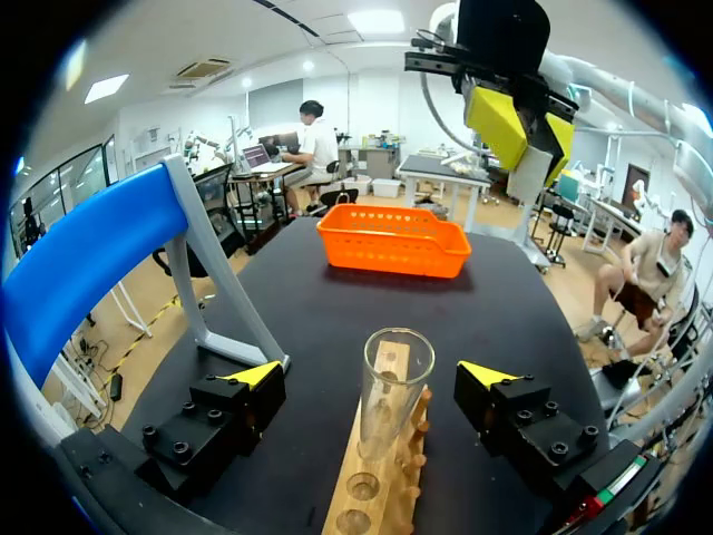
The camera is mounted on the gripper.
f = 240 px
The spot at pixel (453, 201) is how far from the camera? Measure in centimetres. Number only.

267.6

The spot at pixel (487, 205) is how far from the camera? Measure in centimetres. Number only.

352.5

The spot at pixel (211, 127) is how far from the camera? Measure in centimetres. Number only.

357.3

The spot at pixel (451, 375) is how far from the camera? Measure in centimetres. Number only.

27.8

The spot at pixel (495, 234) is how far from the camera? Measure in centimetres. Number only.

227.6

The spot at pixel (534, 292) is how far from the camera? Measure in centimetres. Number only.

41.6

